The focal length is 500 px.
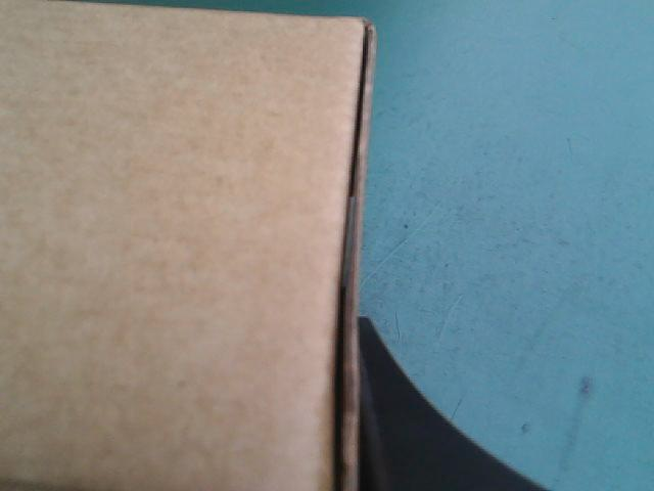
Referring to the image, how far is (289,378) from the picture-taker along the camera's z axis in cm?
8.7

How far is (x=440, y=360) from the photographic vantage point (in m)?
0.254

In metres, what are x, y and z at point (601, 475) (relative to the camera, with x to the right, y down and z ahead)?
(0.127, 0.116, 0.234)

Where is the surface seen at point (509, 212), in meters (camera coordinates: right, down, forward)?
(0.104, -0.005, 0.288)

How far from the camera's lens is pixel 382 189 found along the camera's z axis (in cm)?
29.4

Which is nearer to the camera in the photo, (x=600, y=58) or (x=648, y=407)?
(x=648, y=407)

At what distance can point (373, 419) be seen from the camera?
0.077 metres

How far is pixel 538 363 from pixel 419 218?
0.095 m

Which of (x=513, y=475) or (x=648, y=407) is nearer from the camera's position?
(x=513, y=475)

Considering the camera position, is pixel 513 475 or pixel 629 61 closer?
pixel 513 475

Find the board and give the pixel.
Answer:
(174, 256)

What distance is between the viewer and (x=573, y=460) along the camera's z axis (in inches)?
9.29

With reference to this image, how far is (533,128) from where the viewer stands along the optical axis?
0.312 meters

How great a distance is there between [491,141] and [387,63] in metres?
0.085

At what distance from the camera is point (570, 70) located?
0.332 m

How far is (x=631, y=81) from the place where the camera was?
32.9 centimetres

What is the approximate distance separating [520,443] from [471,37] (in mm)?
251

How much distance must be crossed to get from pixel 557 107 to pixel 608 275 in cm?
11.0
